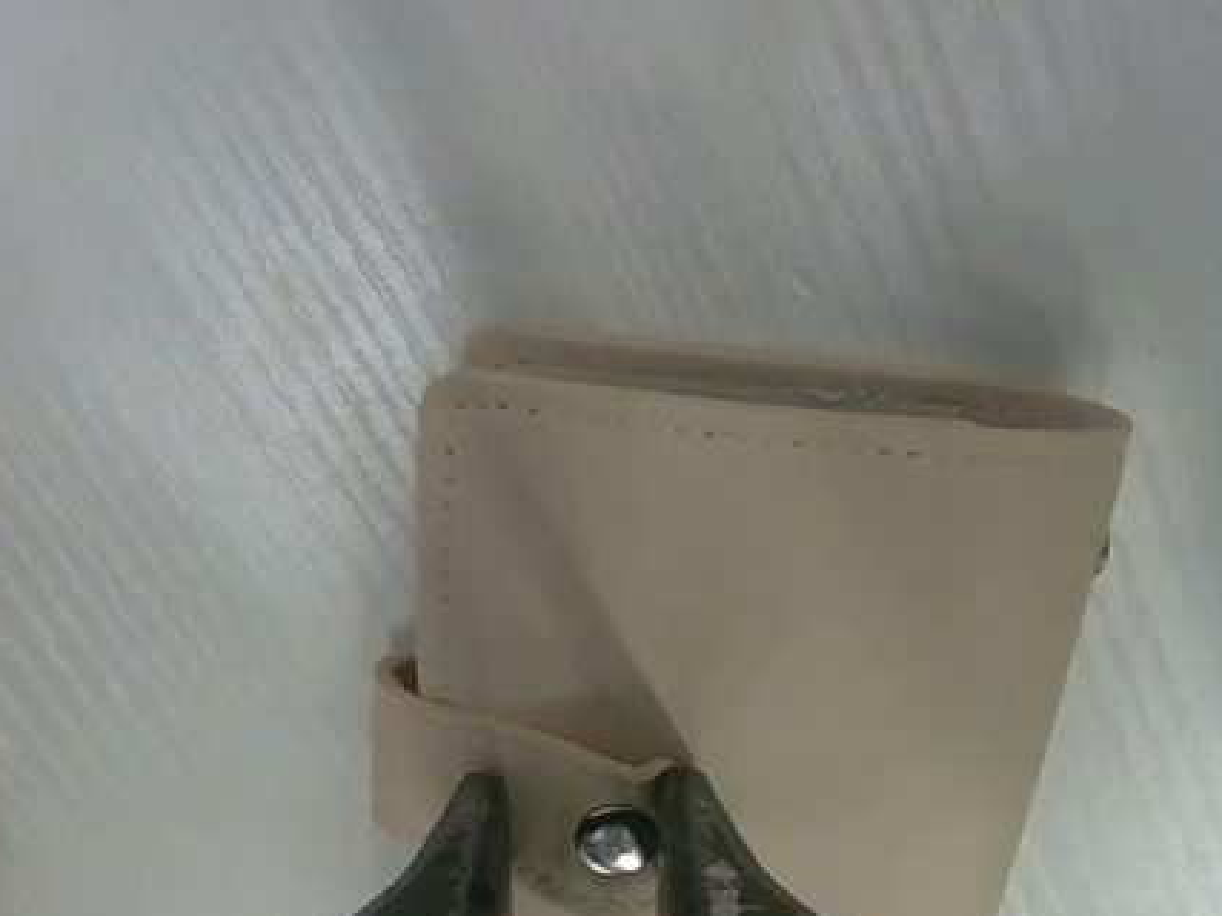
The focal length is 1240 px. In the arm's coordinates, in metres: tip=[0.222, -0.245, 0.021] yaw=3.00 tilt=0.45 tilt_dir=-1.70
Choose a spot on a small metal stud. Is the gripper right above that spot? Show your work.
Small metal stud: pixel (616, 825)
Going straight down, the gripper lands at: (590, 796)
Offset right in the picture ≈ 0.002 m
Offset up in the picture ≈ -0.001 m
Picture right, in the arm's axes = (cos(yaw), sin(yaw)) = (cos(3.00), sin(3.00)) = (-0.990, 0.141)
Picture up, in the arm's axes = (-sin(yaw), cos(yaw)) = (-0.141, -0.990)
Move = offset right * picture right + offset up * picture up = 0.002 * (-0.990, 0.141) + (-0.001) * (-0.141, -0.990) = (-0.002, 0.001) m
Target = tip + move = (0.222, -0.245) + (-0.002, 0.001) = (0.220, -0.244) m
Distance to move = sqrt((-0.002)^2 + 0.001^2) = 0.002 m
Lined up (within 0.02 m)? 0.002 < 0.02, so yes
